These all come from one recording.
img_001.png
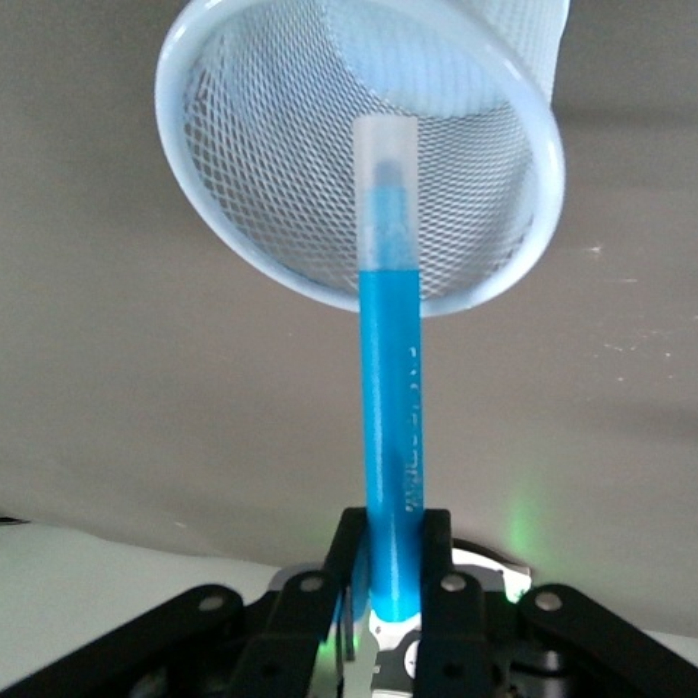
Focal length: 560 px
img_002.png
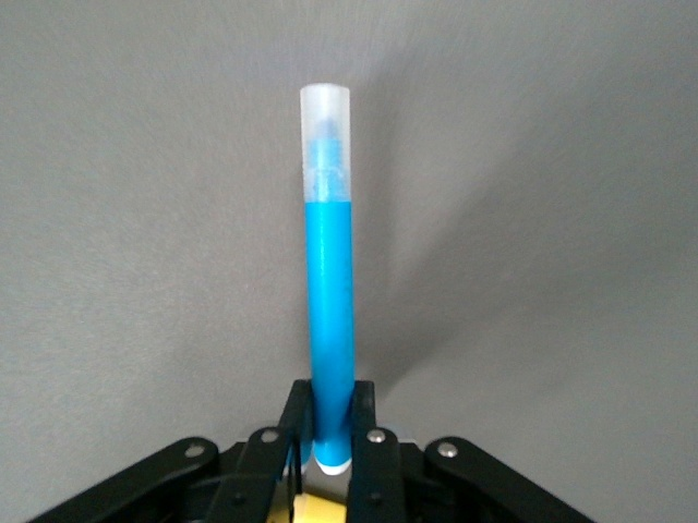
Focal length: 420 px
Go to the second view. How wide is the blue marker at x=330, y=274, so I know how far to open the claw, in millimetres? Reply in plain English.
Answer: To grasp the blue marker at x=330, y=274, the gripper must open about 15 millimetres.
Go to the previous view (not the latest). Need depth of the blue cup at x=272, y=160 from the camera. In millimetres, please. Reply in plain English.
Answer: The z-distance from the camera to the blue cup at x=272, y=160 is 153 millimetres.
